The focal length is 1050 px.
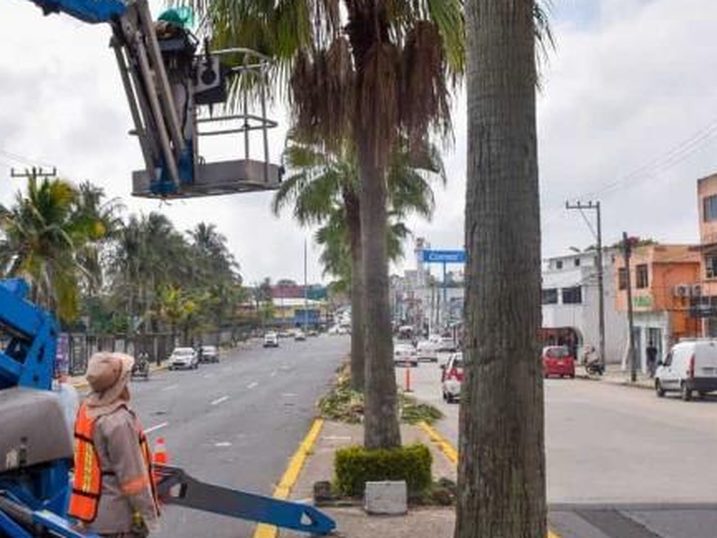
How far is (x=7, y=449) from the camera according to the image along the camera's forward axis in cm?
608

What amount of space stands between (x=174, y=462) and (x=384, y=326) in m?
5.97

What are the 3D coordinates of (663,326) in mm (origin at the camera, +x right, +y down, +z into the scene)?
(14665, 2774, 52593)

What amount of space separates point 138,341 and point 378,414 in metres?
57.2

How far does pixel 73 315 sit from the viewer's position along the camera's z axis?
36564 mm

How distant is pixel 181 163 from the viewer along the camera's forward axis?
24.2 feet

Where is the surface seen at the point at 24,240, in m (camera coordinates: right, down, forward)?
(-11.06, -0.92, 34.13)

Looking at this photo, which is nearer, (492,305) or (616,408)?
(492,305)

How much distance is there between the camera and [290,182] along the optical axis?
33.2 m

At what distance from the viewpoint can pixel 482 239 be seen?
14.6 ft

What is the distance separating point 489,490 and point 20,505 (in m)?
2.53

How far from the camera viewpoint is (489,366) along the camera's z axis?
14.5 ft

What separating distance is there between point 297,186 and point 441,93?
22922 millimetres

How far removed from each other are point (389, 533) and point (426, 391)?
2894 centimetres

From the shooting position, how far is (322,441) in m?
17.7

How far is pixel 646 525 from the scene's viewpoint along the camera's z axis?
35.7ft

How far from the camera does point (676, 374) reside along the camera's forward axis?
114 feet

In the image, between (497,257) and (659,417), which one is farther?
(659,417)

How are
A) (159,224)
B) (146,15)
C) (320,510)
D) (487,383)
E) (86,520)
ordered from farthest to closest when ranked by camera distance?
(159,224) > (320,510) > (146,15) > (86,520) > (487,383)

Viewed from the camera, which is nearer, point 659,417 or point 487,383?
point 487,383

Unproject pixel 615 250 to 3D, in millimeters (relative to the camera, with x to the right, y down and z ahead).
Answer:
(15169, -1113, 64188)

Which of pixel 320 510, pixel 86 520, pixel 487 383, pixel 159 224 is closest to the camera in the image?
pixel 487 383

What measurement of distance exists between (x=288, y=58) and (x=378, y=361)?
3217 millimetres
